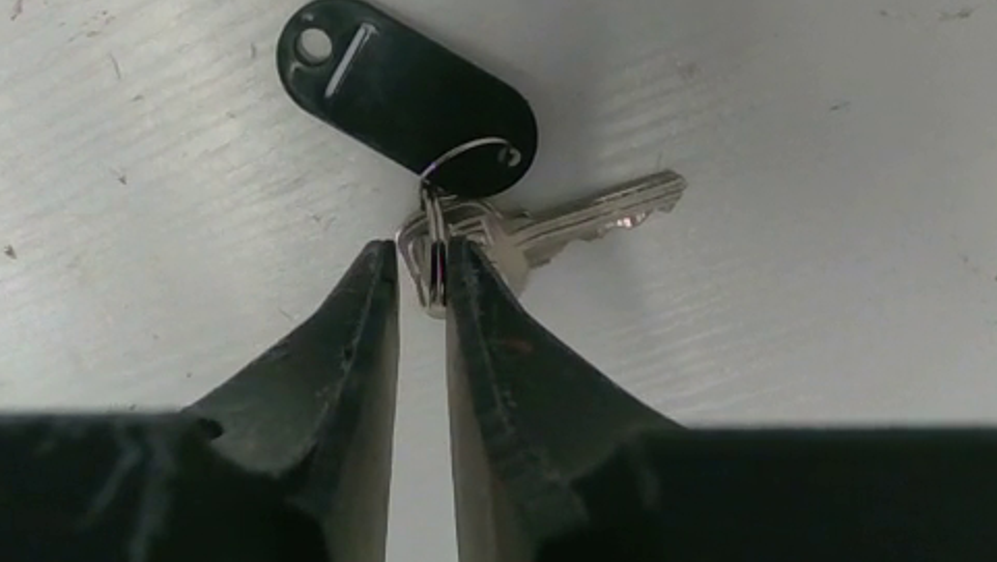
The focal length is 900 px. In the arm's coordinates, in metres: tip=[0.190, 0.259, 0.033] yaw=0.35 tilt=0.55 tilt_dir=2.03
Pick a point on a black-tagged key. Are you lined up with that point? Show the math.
Black-tagged key: at (374, 77)
Where the gripper would land: (426, 223)
Offset right in the image ≈ -0.008 m
Offset up in the image ≈ 0.026 m
Image right, in the arm's axes = (cos(yaw), sin(yaw)) = (cos(0.35), sin(0.35)) = (0.939, 0.343)
Image up, in the arm's axes = (-sin(yaw), cos(yaw)) = (-0.343, 0.939)
Move = offset right * image right + offset up * image up = -0.008 * (0.939, 0.343) + 0.026 * (-0.343, 0.939) = (-0.016, 0.022) m
New position = tip + move = (0.190, 0.259) + (-0.016, 0.022) = (0.174, 0.281) m
Length of the move = sqrt((-0.016)^2 + 0.022^2) = 0.027 m
Lined up (within 0.02 m)? 0.027 >= 0.02, so no
